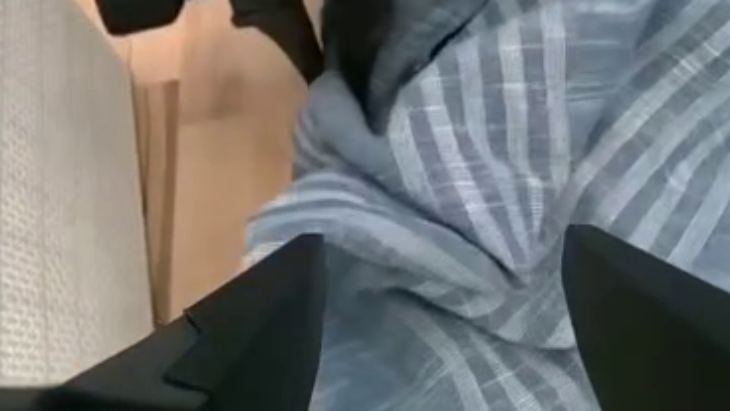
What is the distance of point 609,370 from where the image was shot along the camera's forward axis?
0.092 m

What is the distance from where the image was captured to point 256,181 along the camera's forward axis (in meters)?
0.352

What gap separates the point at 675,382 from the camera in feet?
0.245

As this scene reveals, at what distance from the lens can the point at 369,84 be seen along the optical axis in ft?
0.912

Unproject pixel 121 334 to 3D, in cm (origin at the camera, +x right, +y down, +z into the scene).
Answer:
(-10.9, 5.7, 29.8)

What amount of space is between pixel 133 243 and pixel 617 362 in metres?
0.285

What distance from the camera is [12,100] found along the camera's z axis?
250 millimetres

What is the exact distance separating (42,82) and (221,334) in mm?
249

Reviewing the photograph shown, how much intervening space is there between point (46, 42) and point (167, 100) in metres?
0.093

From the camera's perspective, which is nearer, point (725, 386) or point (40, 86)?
point (725, 386)

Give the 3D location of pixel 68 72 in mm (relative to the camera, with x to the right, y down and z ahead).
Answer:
(-141, -64, 307)

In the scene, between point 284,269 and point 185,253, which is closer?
point 284,269

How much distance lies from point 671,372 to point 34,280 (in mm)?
228

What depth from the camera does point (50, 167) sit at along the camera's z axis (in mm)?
268

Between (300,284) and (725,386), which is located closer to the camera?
(725,386)

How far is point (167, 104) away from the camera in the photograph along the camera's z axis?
0.378m

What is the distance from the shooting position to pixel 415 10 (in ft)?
0.862
